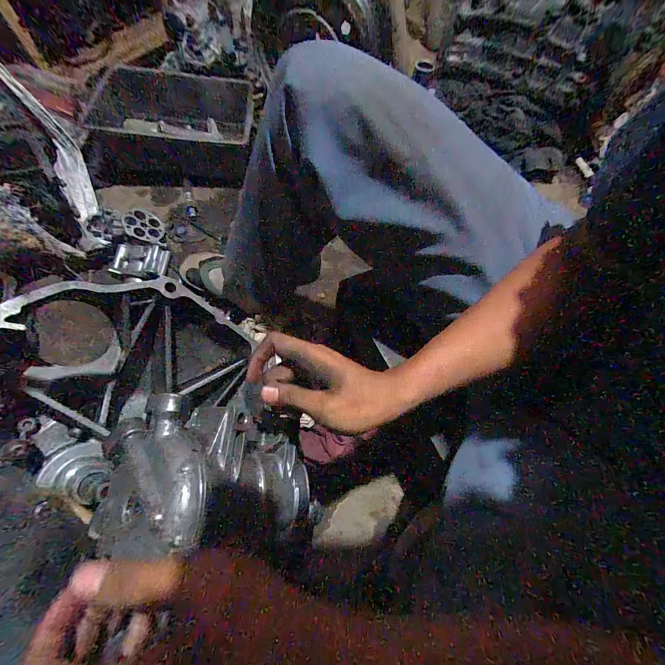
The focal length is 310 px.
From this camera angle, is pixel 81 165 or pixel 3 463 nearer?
pixel 3 463

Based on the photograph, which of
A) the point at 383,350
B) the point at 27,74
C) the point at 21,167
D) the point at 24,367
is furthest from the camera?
the point at 27,74

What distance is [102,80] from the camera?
784mm

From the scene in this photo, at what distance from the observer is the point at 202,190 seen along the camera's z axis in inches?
33.20

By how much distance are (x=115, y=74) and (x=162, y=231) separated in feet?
1.433

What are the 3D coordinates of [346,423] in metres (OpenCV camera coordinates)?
(0.012, 0.075, 0.256)

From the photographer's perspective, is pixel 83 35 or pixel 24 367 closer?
pixel 24 367

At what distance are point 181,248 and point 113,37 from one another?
518 millimetres

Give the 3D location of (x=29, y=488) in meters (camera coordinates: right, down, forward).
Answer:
(-0.305, 0.157, 0.311)

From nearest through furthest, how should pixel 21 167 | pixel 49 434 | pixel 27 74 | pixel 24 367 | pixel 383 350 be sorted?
pixel 24 367 → pixel 49 434 → pixel 383 350 → pixel 21 167 → pixel 27 74

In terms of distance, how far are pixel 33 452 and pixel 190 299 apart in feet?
0.742

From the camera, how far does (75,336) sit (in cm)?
32.2

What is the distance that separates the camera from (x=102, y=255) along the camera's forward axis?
0.695 meters

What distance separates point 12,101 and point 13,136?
7.6cm

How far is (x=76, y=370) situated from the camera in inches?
12.79

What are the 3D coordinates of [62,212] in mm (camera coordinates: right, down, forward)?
(-574, -254, 658)

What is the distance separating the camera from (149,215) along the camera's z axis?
2.394 feet

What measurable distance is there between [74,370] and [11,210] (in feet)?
1.583

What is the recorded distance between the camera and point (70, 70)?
0.761 metres

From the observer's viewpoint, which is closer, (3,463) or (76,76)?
(3,463)

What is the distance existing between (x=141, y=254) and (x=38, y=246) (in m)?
0.181

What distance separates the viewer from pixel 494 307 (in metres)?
0.311

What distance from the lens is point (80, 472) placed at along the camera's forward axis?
1.121ft
